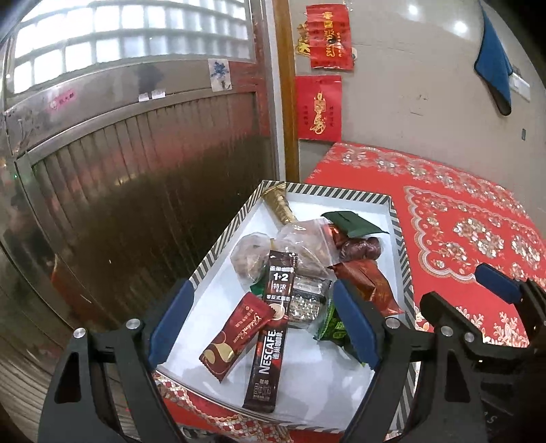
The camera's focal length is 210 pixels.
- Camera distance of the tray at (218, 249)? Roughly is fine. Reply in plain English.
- In camera coordinates, the tray at (218, 249) has a depth of 0.25m.
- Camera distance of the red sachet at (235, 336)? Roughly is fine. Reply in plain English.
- In camera coordinates, the red sachet at (235, 336) has a depth of 0.15m.
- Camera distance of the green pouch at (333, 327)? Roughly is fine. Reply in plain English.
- In camera coordinates, the green pouch at (333, 327) has a depth of 0.16m.
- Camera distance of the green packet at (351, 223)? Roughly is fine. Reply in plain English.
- In camera coordinates, the green packet at (351, 223) has a depth of 0.23m.
